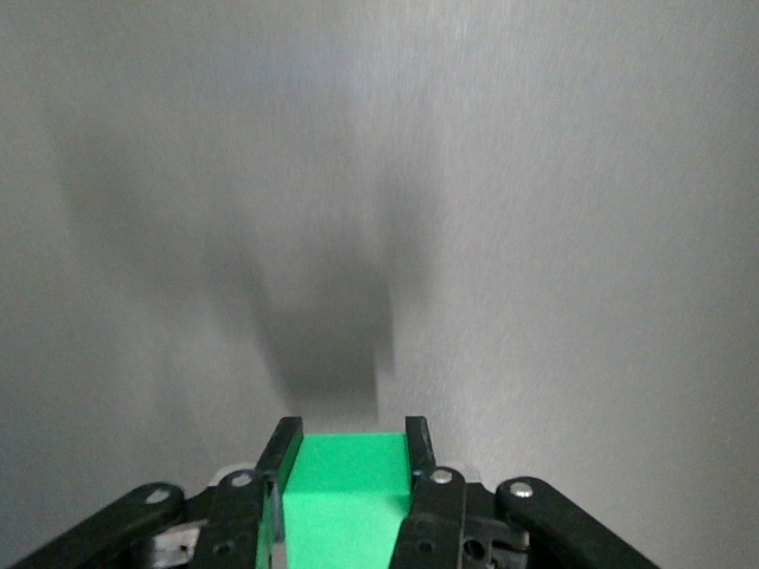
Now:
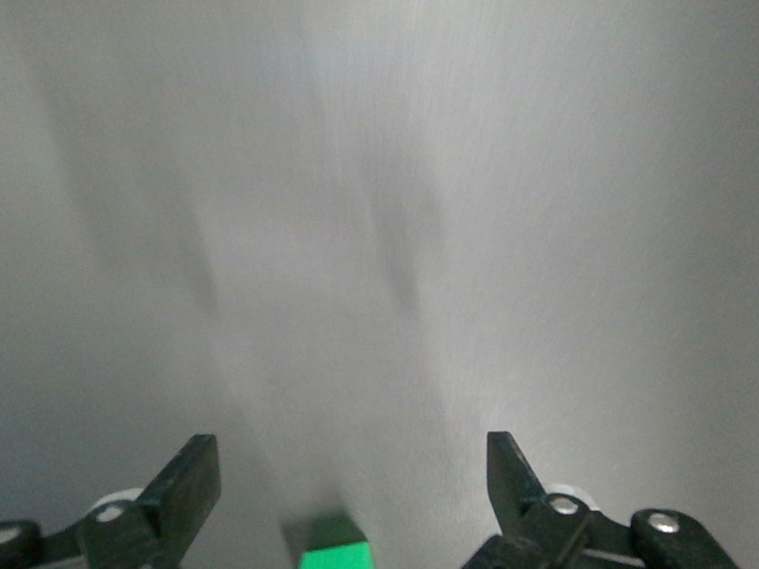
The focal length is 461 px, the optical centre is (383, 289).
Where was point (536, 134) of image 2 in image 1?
[580, 195]
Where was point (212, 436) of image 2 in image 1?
on the gripper
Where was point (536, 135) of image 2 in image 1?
[580, 196]
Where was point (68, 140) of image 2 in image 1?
[32, 157]
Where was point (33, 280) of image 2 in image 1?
out of view
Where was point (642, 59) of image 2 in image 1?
[709, 120]
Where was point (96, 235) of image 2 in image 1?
[61, 269]
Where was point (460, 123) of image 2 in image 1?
[495, 175]
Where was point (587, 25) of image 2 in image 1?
[651, 75]
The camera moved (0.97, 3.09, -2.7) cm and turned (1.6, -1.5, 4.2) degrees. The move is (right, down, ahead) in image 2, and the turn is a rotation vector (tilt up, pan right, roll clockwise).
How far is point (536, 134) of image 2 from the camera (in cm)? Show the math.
Match in image 1: (580, 195)
Lens distortion: small
Corrected for the turn = (580, 195) rotated by (-1.6, 1.5, -4.2) degrees = (586, 193)
Disparity in y = 193 - 134 = 59 px
Pixels from centre = 193 - 289 = -96 px
Depth = (focal length * move down - pixels from centre * move ahead) / disparity = (461 * 3.09 - (-96) * (-2.7)) / 59 = (1424.49 - 259.2) / 59 = 1165.29 / 59 = 19.8 cm
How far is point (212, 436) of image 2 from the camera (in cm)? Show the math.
Match in image 1: it moves with the camera, so can't triangulate
Estimated depth: about 14.8 cm
